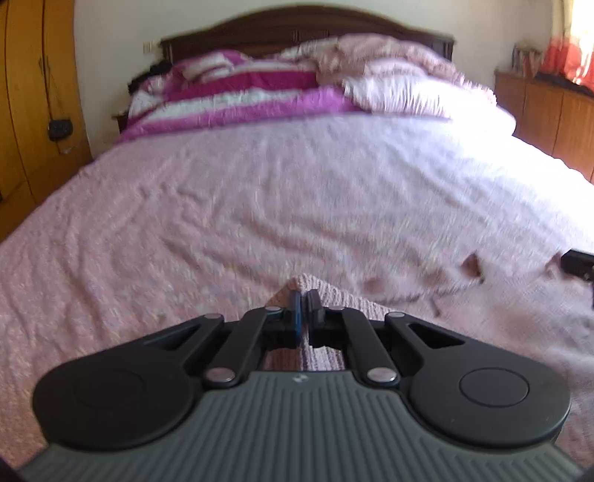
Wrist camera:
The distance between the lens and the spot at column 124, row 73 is 158.9 centimetres.
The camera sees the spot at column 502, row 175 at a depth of 50.9 centimetres.
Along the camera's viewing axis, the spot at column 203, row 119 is 96.3 centimetres out.
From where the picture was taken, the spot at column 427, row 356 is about 6.4 centimetres away.
